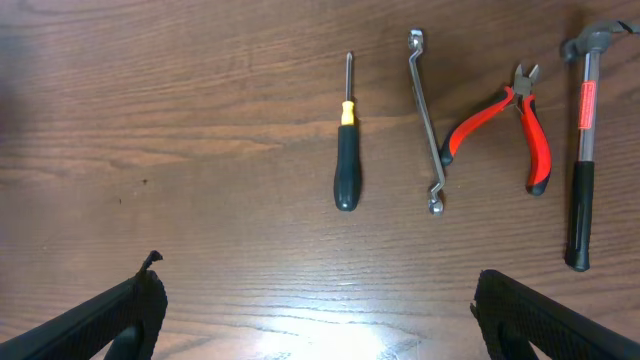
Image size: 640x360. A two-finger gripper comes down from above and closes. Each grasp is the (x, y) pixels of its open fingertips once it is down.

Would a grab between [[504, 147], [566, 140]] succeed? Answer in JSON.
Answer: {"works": false, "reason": "blocked"}

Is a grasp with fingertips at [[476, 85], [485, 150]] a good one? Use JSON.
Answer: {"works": true}

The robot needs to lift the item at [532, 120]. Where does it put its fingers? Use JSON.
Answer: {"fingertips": [[471, 88], [471, 167]]}

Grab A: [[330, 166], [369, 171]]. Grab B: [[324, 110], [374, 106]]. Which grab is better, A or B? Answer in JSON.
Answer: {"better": "A", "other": "off_balance"}

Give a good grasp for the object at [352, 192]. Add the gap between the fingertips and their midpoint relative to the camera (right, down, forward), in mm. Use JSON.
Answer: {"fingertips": [[328, 156], [372, 157]], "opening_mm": 41, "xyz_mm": [30, -19, 296]}

